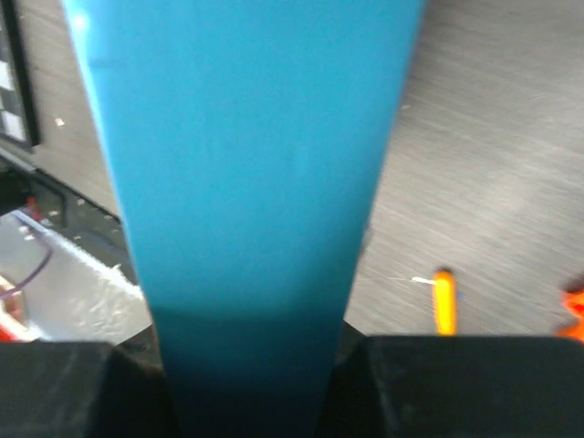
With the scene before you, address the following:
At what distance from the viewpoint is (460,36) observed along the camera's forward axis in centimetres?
28.6

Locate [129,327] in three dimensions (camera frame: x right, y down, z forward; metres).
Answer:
(-0.289, 0.192, 0.676)

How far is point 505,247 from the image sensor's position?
1.114 ft

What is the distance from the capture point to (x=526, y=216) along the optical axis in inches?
12.67

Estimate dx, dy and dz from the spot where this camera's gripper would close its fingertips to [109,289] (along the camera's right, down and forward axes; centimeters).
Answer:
(-29.7, 10.0, 49.8)

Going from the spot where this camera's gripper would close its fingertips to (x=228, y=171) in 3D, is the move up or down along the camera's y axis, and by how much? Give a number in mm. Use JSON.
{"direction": "up", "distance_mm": 25}

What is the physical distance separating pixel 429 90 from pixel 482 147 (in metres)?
0.059

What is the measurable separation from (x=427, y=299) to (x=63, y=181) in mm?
523

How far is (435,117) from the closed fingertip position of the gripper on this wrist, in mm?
231

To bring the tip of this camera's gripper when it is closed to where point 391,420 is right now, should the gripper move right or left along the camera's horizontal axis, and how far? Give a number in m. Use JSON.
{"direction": "right", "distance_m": 0.022}

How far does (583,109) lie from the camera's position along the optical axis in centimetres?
27.6

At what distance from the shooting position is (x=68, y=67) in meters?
0.457

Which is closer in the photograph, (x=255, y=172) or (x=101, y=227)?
(x=255, y=172)

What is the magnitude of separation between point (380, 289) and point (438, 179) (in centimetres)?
13.3

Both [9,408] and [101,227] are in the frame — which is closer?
[9,408]

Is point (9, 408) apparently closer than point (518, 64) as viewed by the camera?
Yes

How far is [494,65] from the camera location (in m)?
0.285

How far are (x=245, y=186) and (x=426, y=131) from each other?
30.8cm

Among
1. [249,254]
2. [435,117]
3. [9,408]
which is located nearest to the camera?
[9,408]

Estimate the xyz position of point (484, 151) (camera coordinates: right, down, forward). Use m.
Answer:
(0.147, -0.051, 0.313)

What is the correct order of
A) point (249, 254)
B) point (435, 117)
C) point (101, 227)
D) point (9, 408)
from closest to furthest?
point (9, 408) → point (249, 254) → point (435, 117) → point (101, 227)

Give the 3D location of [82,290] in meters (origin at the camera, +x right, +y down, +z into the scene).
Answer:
(-0.383, 0.131, 0.690)

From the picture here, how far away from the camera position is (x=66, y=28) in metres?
0.433

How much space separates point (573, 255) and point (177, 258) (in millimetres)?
357

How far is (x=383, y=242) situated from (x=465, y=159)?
4.21 inches

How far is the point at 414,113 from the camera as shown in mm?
321

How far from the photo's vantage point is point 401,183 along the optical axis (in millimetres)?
353
